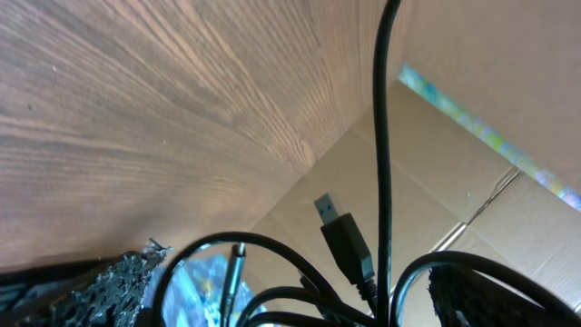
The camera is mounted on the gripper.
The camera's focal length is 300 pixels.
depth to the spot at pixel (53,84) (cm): 23.5
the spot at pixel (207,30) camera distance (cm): 30.3
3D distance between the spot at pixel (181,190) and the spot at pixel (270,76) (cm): 23.5
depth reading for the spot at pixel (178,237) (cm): 60.9
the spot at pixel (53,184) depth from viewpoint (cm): 30.2
